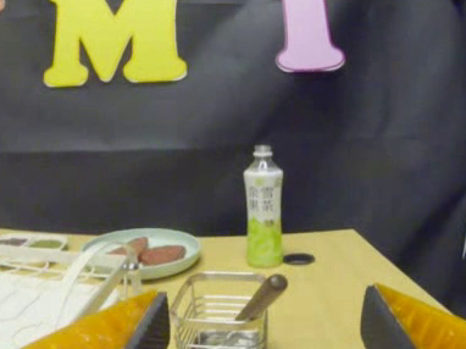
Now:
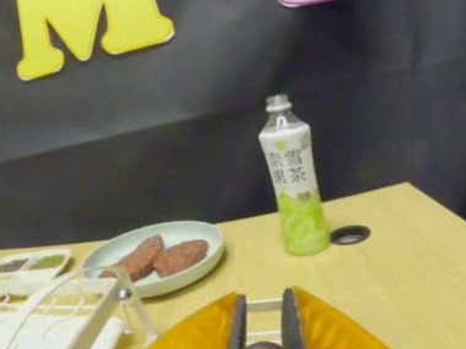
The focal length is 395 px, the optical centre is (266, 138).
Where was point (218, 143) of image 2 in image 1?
[204, 174]
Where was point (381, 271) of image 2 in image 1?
[322, 292]
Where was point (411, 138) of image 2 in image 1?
[365, 196]
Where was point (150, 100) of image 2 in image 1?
[154, 127]
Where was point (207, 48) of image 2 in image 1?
[211, 93]
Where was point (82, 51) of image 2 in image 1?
[105, 73]
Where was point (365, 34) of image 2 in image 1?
[344, 103]
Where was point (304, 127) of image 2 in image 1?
[279, 172]
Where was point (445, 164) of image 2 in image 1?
[390, 220]
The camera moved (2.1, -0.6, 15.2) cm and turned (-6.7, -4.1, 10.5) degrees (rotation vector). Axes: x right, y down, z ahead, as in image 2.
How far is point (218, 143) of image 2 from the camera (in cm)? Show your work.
Same point in image 1: (204, 174)
Lens distortion: too large to triangulate
Depth by eye ≈ 74.9 cm
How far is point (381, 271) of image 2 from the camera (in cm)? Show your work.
Same point in image 1: (322, 292)
Lens distortion: too large to triangulate
Depth by eye ≈ 37.9 cm
